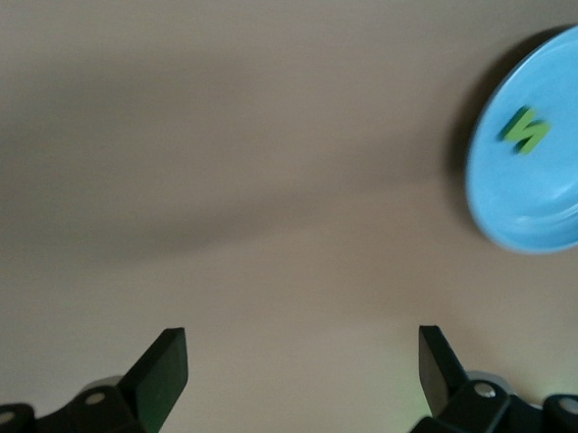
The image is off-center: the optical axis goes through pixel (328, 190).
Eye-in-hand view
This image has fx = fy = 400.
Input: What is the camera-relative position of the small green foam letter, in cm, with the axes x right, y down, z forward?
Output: [15.6, -4.6, 31.3]
